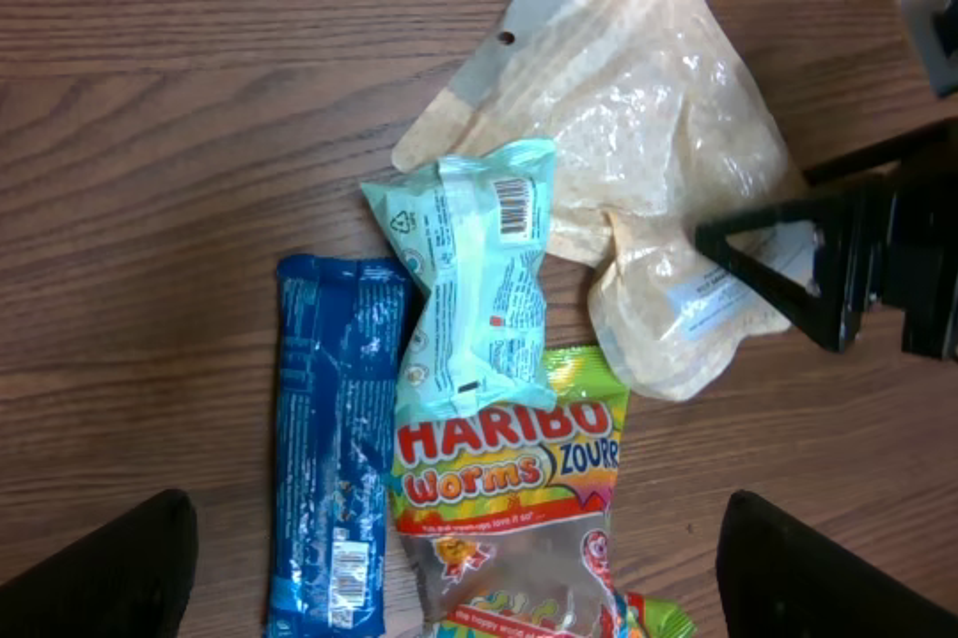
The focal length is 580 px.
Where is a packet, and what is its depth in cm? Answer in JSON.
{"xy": [465, 213], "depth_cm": 23.7}
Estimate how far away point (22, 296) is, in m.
0.252
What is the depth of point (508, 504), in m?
0.261
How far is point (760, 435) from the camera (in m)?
0.347
